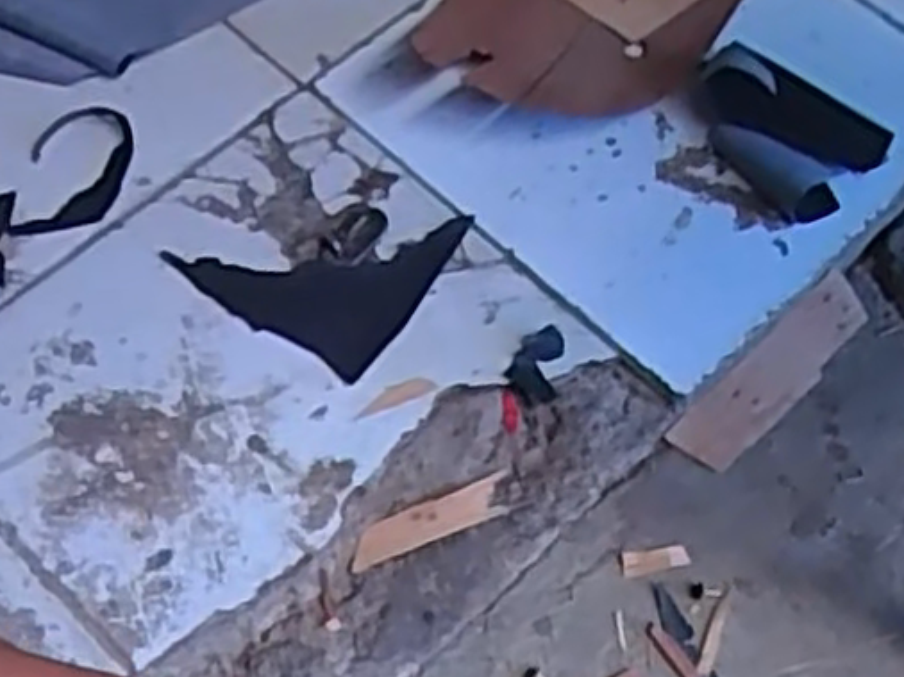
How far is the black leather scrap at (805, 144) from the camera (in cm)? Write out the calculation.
Edge pixels: (705, 60), (879, 167)
Actual span ≈ 11.8 cm
Span in pixels = √((879 − 705)² + (167 − 60)²) = 204 px
Focal length ≈ 1220 px
Depth = focal length × actual span / span in pixels = 1220 × 11.8 / 204 = 70.6 cm
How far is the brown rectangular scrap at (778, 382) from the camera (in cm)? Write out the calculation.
Edge pixels: (687, 456), (856, 294)
Actual span ≈ 12.8 cm
Span in pixels = √((856 − 687)² + (456 − 294)²) = 234 px
Depth = focal length × actual span / span in pixels = 1220 × 12.8 / 234 = 66.7 cm
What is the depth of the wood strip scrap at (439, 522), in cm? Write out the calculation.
Edge pixels: (352, 554), (497, 495)
Actual span ≈ 8.0 cm
Span in pixels = √((497 − 352)² + (554 − 495)²) = 157 px
Depth = focal length × actual span / span in pixels = 1220 × 8.0 / 157 = 62.2 cm
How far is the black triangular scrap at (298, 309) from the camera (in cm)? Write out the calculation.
Edge pixels: (162, 261), (472, 219)
Actual span ≈ 17.3 cm
Span in pixels = √((472 − 162)² + (261 − 219)²) = 313 px
Depth = focal length × actual span / span in pixels = 1220 × 17.3 / 313 = 67.4 cm
